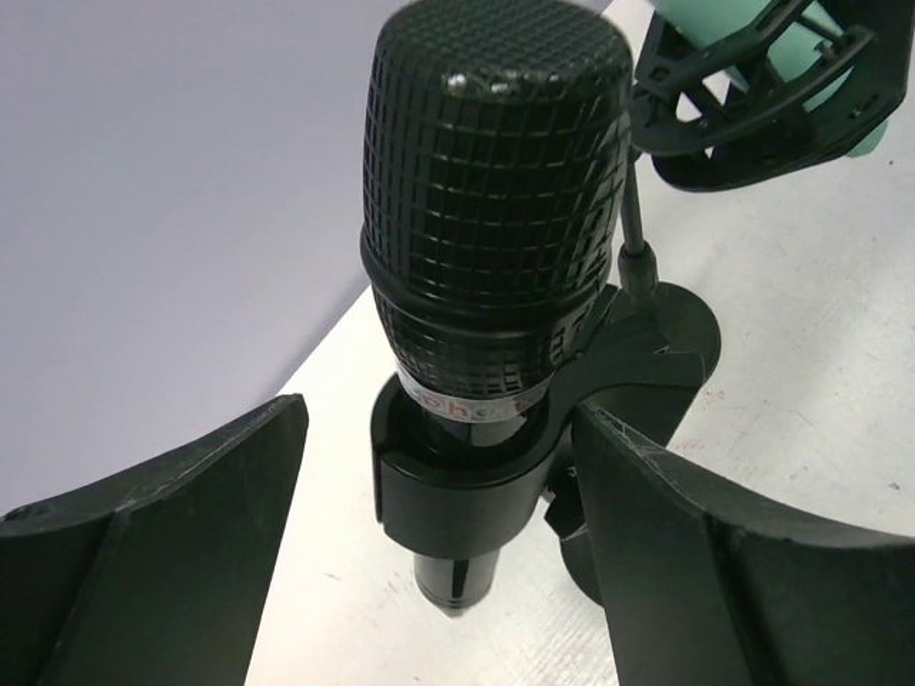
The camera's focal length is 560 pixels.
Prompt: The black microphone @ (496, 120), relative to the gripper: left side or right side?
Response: Confirmed: right.

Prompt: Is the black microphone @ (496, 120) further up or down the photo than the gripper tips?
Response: In the photo, the black microphone @ (496, 120) appears further up.

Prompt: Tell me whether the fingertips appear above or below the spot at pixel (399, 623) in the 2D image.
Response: In the 2D image, the fingertips are above the spot at pixel (399, 623).

